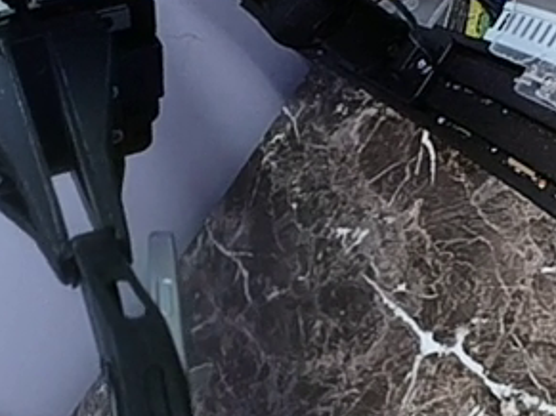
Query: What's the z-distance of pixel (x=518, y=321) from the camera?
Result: 36 cm
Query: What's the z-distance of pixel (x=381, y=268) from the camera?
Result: 49 cm
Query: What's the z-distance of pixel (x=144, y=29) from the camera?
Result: 24 cm
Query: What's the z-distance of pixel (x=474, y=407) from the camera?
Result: 36 cm
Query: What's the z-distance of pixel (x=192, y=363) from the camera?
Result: 65 cm
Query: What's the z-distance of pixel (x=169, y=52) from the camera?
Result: 77 cm
